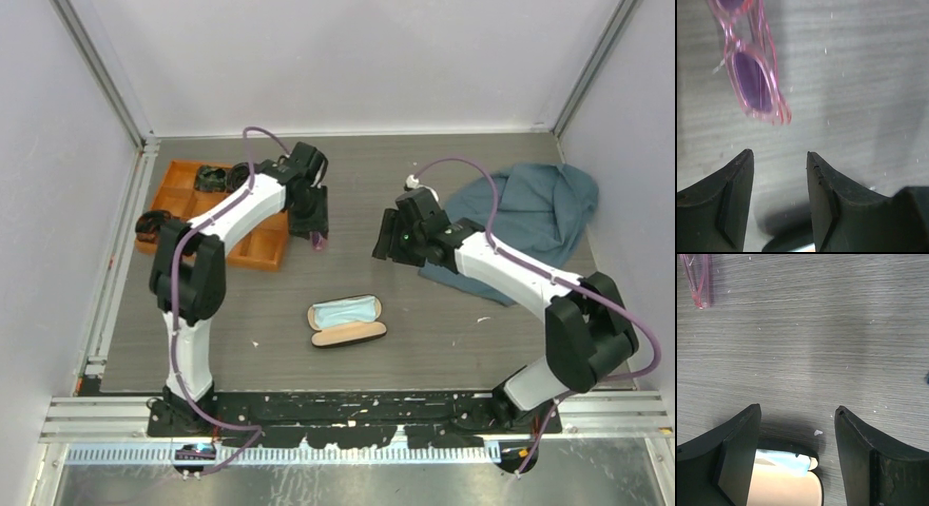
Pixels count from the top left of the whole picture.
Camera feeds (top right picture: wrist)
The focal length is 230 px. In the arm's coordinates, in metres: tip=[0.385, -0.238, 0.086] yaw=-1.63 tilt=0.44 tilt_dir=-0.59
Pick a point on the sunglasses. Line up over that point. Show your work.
Sunglasses: at (754, 84)
Where the gripper would land: (763, 114)
Gap right in the image: about -0.007 m
Gap up in the image: about 0.029 m
Image right, in the arm's axes = (cos(yaw), sin(yaw)) = (cos(-1.63), sin(-1.63)) = (-0.059, -0.998)
Image up, in the arm's axes = (-sin(yaw), cos(yaw)) = (0.998, -0.059)
Move = gap right * image right + gap up * image up = -0.007 * (-0.059, -0.998) + 0.029 * (0.998, -0.059) = (0.029, 0.005) m
Goal = tip + move = (0.385, -0.238) + (0.029, 0.005) = (0.414, -0.233) m
Distance to move = sqrt(0.029^2 + 0.005^2) = 0.029 m
Lined up already (within 0.02 m)? 0.029 >= 0.02, so no
